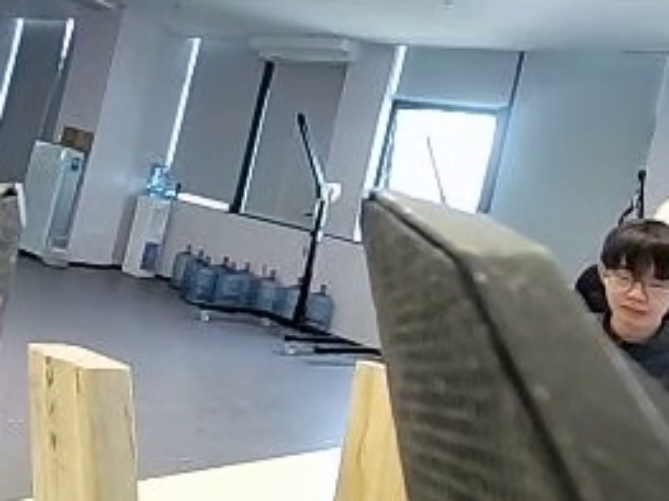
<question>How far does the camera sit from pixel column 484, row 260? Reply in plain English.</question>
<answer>I'd estimate 73 mm.</answer>
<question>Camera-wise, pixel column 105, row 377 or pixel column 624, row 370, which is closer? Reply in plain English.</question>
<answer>Looks like pixel column 624, row 370.</answer>
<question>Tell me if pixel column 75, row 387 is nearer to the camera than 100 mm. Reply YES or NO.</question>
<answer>NO</answer>
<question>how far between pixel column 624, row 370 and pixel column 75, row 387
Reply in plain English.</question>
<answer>Somewhere around 156 mm.</answer>
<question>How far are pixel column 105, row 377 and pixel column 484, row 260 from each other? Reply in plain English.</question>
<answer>Somewhere around 149 mm.</answer>
